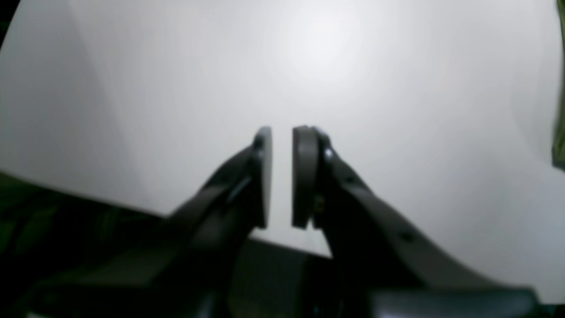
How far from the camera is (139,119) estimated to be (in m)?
0.19

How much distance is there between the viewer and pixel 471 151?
195 mm

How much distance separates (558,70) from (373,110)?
0.16m

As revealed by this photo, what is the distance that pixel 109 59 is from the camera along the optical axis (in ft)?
0.63

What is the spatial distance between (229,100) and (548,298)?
1.027ft

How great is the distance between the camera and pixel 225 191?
7.9 centimetres

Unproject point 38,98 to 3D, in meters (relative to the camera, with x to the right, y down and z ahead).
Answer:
(-0.203, -0.051, 0.191)

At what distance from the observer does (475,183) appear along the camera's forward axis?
0.638ft

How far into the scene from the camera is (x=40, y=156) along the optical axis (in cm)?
19.1

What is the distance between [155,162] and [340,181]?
16.4 centimetres

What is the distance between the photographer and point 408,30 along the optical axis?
0.637ft

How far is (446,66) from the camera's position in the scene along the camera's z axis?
0.20 m

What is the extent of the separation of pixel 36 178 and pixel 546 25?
1.448 feet

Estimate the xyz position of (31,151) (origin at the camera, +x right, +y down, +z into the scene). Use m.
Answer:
(-0.208, -0.008, 0.191)

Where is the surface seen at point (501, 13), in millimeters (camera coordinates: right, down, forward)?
(178, -123, 196)

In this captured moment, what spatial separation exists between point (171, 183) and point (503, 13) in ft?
1.01

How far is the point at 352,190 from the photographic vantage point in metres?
0.08

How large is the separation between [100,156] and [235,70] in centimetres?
12.8
